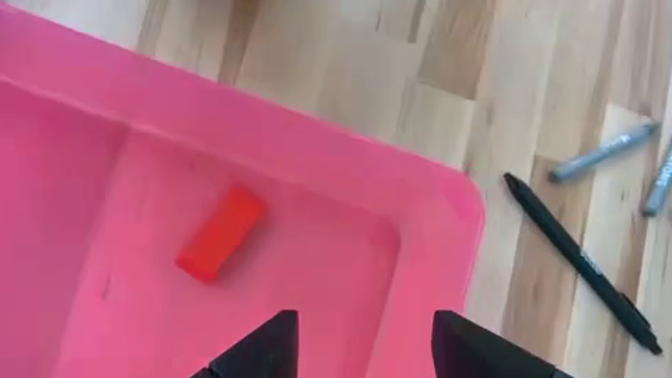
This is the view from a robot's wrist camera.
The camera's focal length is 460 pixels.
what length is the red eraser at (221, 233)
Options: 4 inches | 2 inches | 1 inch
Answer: 2 inches
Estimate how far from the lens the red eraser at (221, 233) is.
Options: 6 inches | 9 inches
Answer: 9 inches
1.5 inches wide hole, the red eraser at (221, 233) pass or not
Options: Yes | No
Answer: Yes
